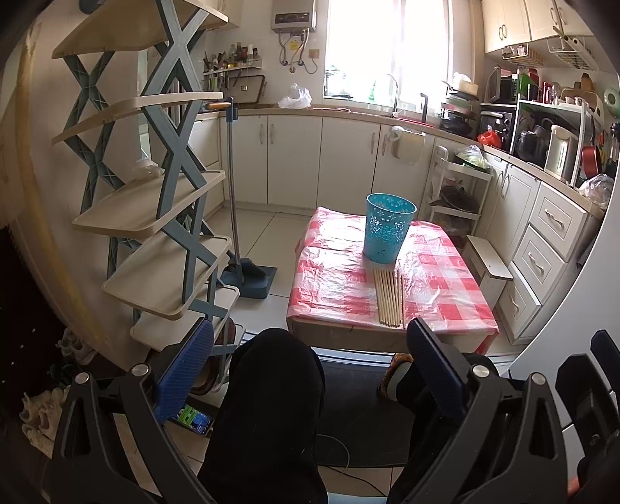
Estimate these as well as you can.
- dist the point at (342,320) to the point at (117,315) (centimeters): 62.1
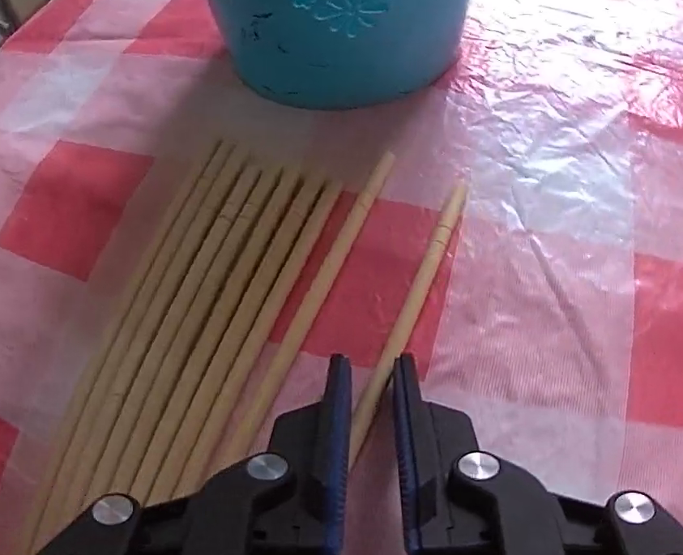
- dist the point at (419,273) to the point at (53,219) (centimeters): 14.9
